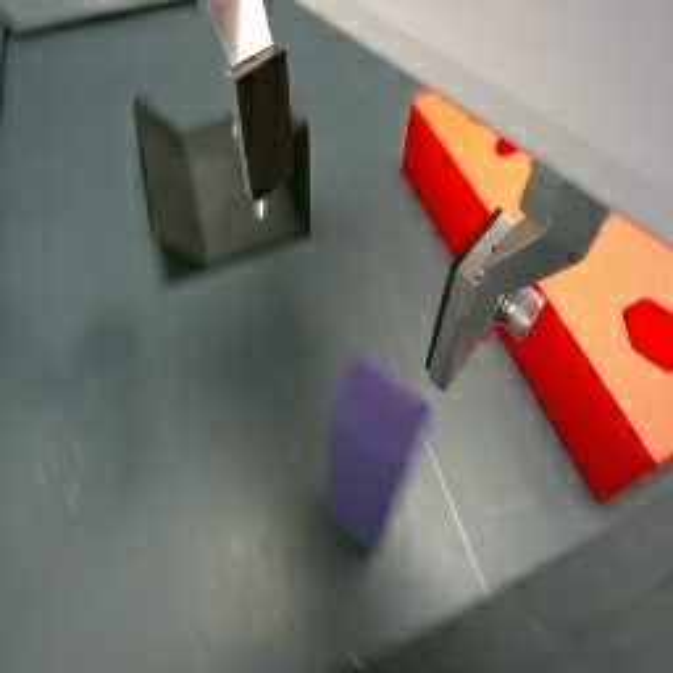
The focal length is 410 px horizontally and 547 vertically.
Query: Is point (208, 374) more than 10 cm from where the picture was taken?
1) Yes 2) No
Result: 1
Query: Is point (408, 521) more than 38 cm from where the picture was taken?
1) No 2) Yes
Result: 1
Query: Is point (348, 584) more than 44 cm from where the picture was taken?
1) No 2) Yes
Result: 1
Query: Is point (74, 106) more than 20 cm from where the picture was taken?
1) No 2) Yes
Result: 2
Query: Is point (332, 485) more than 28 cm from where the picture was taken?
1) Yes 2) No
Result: 2
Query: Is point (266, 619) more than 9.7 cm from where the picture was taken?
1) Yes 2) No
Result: 1
